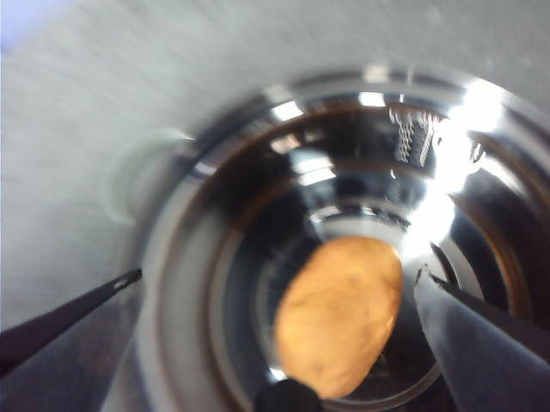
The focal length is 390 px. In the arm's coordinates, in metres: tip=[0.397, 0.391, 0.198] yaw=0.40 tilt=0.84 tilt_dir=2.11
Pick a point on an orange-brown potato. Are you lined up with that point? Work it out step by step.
Orange-brown potato: pixel (337, 313)
Spot straight below the gripper: (303, 318)
Gap right in the image ≈ 0.018 m
Gap up in the image ≈ 0.001 m
Image right, in the arm's axes = (cos(yaw), sin(yaw)) = (cos(0.40), sin(0.40)) = (0.921, 0.389)
Image up, in the arm's axes = (-sin(yaw), cos(yaw)) = (-0.389, 0.921)
Move = gap right × image right + gap up × image up = 0.018 × (0.921, 0.389) + 0.001 × (-0.389, 0.921) = (0.016, 0.008) m
Goal = tip + move = (0.397, 0.391) + (0.016, 0.008) = (0.413, 0.399) m
Length of the move = √(0.016² + 0.008²) = 0.018 m
Lined up (within 0.02 m)? 0.018 < 0.02, so yes
